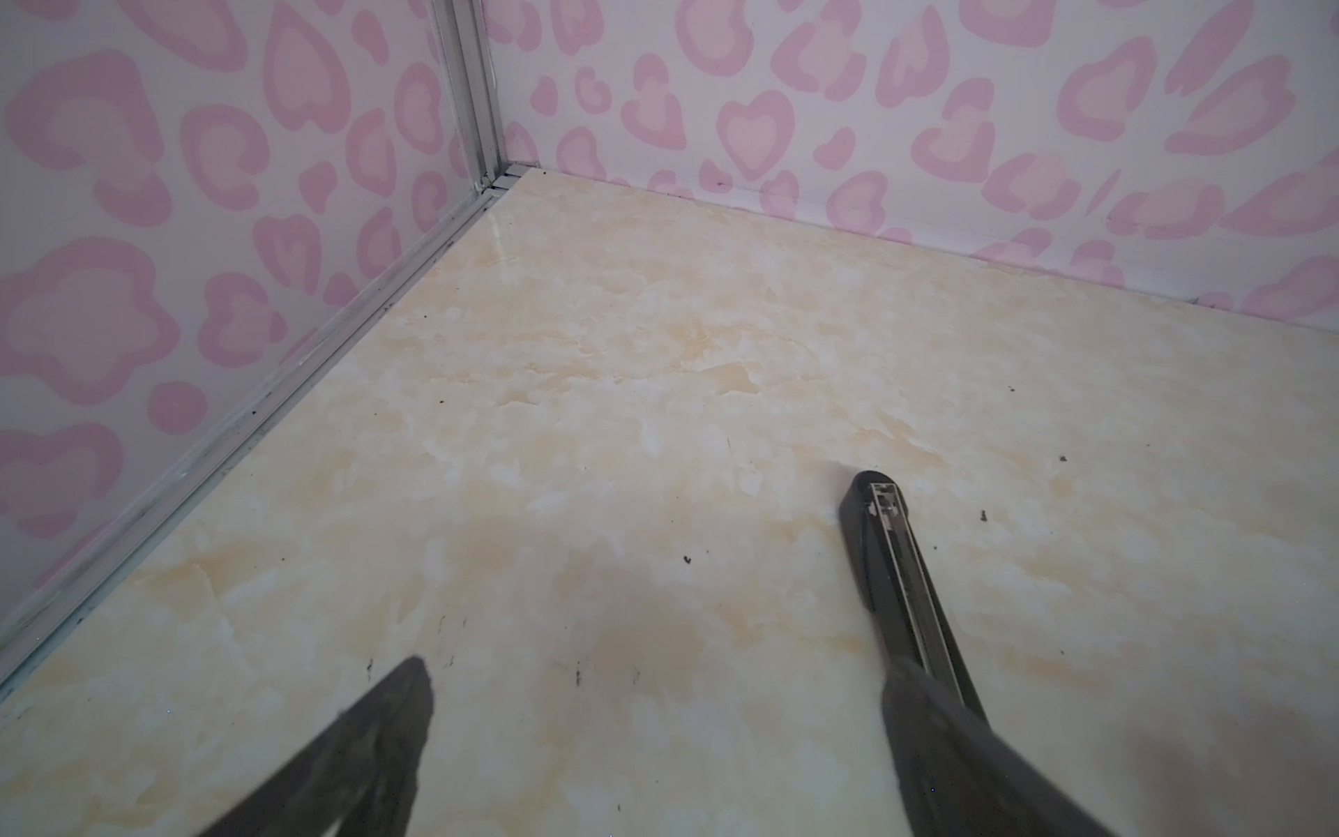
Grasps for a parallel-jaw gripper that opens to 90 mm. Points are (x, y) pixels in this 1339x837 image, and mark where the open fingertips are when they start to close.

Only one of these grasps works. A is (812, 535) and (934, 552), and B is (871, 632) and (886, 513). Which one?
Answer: A

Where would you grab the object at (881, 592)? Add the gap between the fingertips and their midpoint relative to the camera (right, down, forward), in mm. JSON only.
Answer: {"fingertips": [[817, 564], [942, 571]], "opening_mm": 67, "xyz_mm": [120, 74, 245]}

